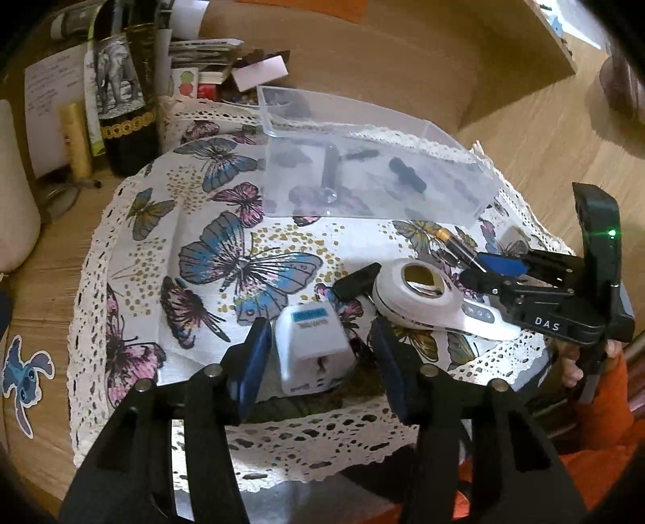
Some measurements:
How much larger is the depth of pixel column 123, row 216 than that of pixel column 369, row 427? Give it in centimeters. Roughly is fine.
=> 5 cm
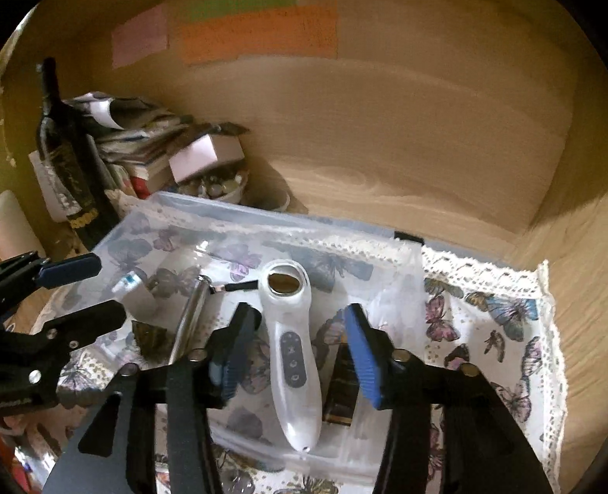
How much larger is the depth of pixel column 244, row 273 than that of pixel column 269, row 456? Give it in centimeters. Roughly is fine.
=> 12 cm
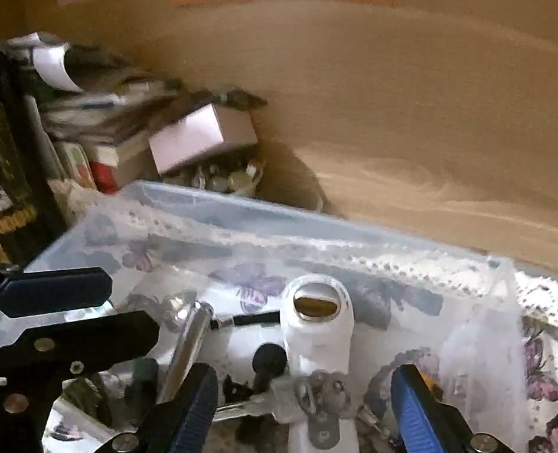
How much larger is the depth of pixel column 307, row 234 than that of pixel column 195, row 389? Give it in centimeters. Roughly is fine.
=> 13 cm
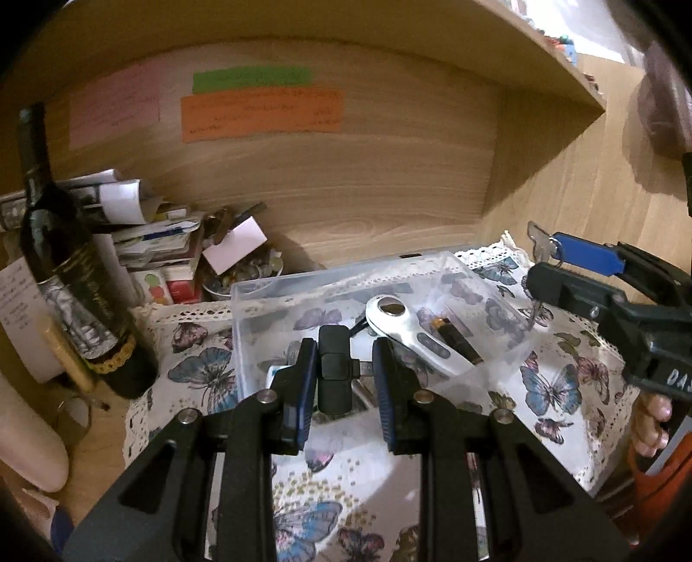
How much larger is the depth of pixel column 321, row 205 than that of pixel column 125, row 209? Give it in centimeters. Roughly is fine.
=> 20 cm
